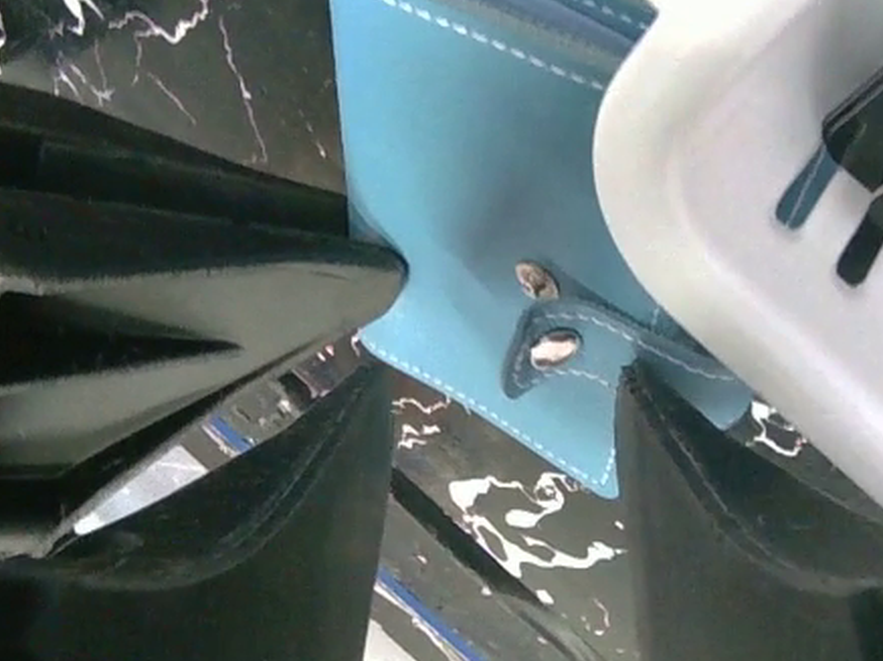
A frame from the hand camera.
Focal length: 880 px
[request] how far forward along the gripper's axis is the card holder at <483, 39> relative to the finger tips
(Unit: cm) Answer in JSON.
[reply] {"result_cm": 2.1}
